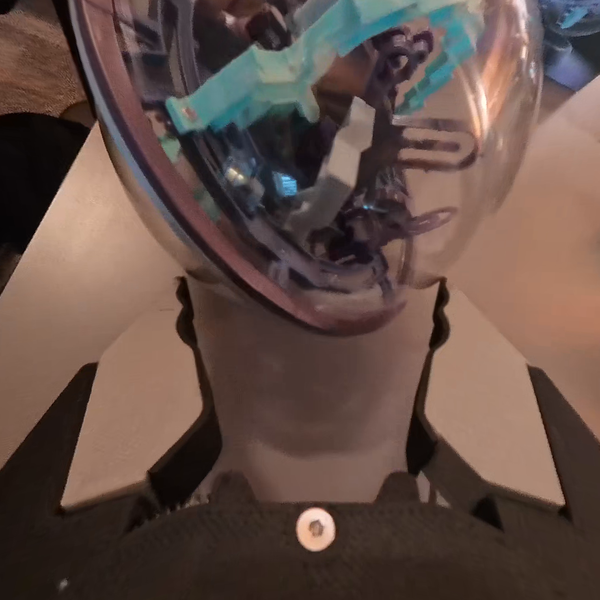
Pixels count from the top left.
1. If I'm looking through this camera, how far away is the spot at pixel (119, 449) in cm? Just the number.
6.6
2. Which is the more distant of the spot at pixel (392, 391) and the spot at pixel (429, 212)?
spot at pixel (392, 391)
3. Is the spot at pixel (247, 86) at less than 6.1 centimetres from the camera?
no
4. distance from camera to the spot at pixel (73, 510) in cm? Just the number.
5.7
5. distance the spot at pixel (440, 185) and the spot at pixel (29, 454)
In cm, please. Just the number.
12.4
